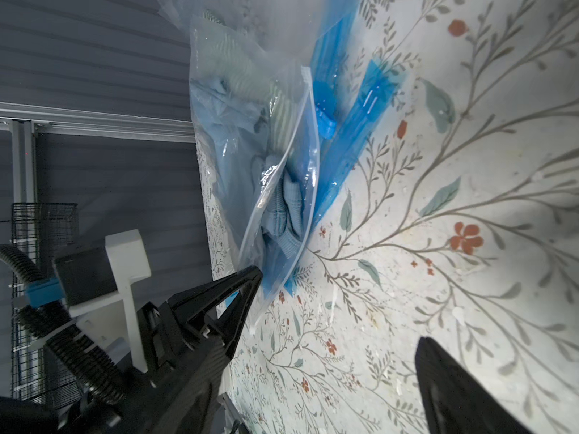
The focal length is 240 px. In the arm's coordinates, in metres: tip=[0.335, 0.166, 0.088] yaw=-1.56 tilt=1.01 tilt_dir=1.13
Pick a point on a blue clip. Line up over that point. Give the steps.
Blue clip: pixel (325, 124)
Spot straight below the gripper: (435, 301)
Error right in the image: about -0.082 m
Error up in the image: about 0.106 m
Image right, in the arm's axes = (cos(yaw), sin(yaw)) = (cos(-1.56), sin(-1.56)) = (0.011, -1.000)
Image up, in the arm's axes = (-sin(yaw), cos(yaw)) = (1.000, 0.011)
Move = error right * image right + error up * image up = -0.082 * (0.011, -1.000) + 0.106 * (1.000, 0.011) = (0.105, 0.083) m
New position = tip + move = (0.335, 0.166) + (0.105, 0.083) = (0.440, 0.249) m
Length of the move = sqrt(0.105^2 + 0.083^2) = 0.134 m
Lined up before the move (within 0.02 m)? 0.134 >= 0.02, so no
